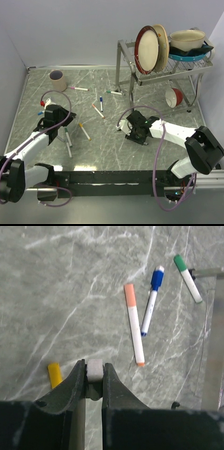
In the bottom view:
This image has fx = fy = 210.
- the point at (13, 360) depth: 19.4cm
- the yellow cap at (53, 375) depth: 21.7cm
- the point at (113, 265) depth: 26.9cm
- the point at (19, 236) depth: 18.8cm
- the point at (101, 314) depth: 26.3cm
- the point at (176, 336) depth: 39.3cm
